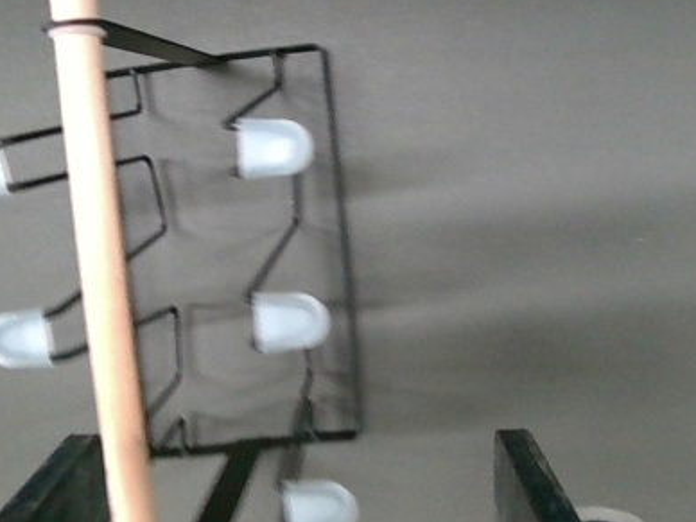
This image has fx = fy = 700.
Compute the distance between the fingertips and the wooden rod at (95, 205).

3.9 inches.

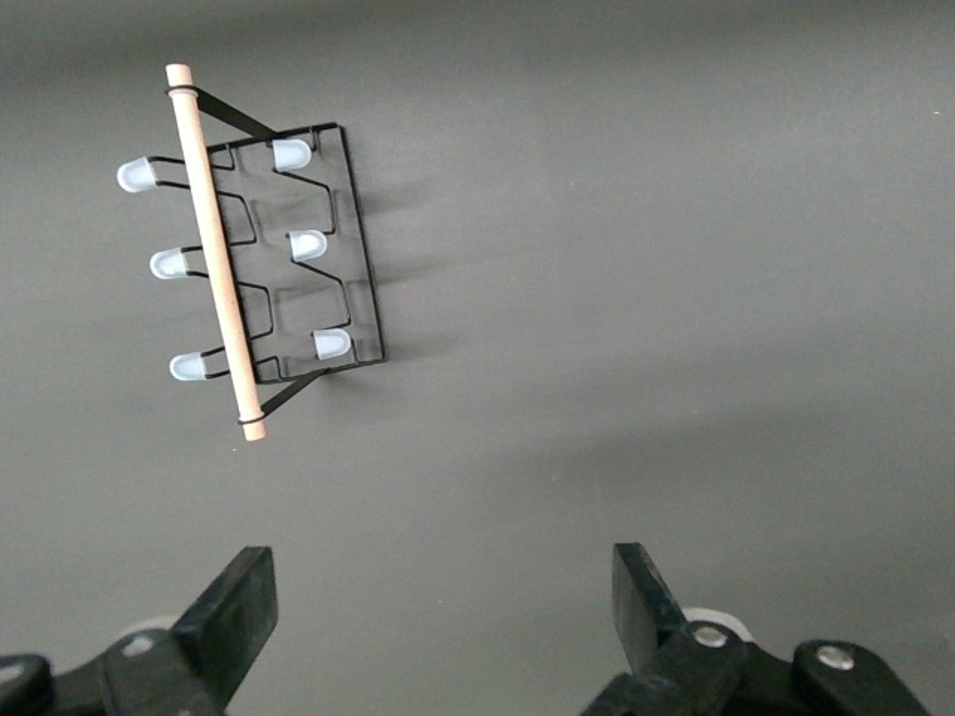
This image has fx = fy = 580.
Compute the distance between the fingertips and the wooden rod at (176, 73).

14.3 inches.

